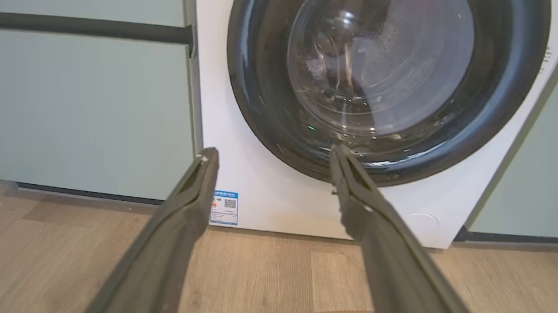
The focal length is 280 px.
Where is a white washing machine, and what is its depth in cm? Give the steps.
Location: (376, 22)
Opposite edges: (199, 84), (544, 84)
Apparent size = 544 - 199 = 345 px
True size: about 60.9 cm
Depth = focal length * true size / apparent size = 280 * 60.9 / 345 = 49.4 cm
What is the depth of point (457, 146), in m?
0.498
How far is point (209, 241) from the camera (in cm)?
68.8
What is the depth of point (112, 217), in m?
0.731
